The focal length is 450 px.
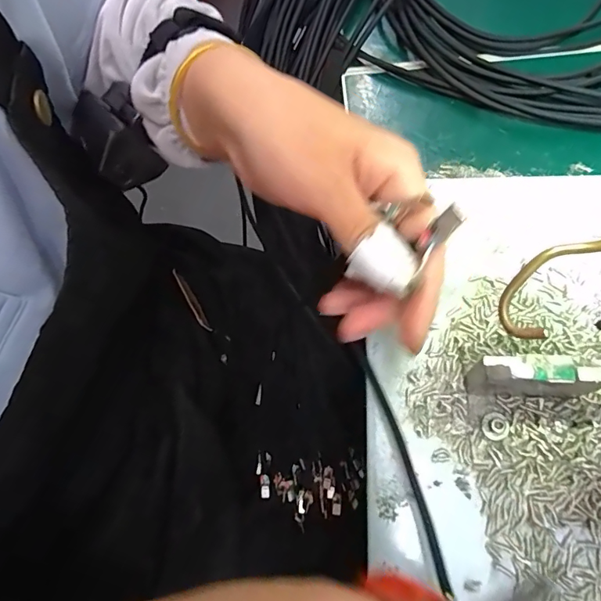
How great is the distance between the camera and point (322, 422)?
1.406 ft

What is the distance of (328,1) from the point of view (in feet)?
1.074

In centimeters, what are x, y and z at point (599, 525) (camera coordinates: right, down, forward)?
(12.6, 9.5, 18.1)

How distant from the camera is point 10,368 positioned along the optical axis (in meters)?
0.213

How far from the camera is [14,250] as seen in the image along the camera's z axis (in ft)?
0.671

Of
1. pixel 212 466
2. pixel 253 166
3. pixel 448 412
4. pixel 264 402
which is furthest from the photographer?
pixel 264 402

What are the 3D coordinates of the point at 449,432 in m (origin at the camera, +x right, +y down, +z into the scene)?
(0.069, 0.061, 0.205)

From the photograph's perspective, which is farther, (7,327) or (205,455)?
(205,455)

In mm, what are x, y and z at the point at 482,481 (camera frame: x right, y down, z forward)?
(82, 81, 197)

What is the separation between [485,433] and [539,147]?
7.25 inches

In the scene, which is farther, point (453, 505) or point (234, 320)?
point (234, 320)

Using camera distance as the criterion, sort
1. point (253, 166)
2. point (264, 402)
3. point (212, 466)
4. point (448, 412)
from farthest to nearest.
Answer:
1. point (264, 402)
2. point (212, 466)
3. point (448, 412)
4. point (253, 166)

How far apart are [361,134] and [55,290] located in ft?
0.511

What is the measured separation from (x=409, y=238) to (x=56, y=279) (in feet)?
0.528

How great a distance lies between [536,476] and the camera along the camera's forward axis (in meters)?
0.193

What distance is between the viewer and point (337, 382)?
43.5 cm

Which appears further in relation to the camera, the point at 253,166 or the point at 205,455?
the point at 205,455

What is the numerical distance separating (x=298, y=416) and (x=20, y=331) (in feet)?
0.878

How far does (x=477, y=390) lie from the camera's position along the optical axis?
0.208m

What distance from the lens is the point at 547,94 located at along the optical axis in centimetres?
26.9

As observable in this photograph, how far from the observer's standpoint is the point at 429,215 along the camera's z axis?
0.558ft

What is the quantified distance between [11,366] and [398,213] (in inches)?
7.12

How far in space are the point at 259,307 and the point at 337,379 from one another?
10.3 cm
